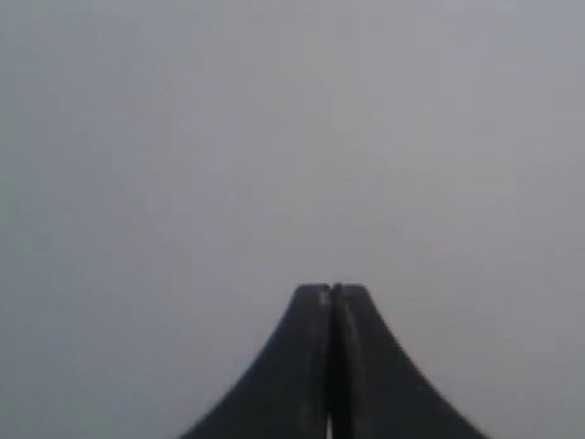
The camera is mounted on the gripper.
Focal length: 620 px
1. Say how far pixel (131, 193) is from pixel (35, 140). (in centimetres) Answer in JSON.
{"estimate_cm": 6.6}
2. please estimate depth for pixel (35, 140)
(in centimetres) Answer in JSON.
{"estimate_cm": 40.3}
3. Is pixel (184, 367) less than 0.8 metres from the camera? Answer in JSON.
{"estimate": true}
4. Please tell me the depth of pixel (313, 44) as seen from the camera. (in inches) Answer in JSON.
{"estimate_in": 15.8}
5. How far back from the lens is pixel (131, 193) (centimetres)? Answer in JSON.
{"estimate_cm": 41.8}
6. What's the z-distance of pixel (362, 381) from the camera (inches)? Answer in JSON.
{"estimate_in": 3.3}
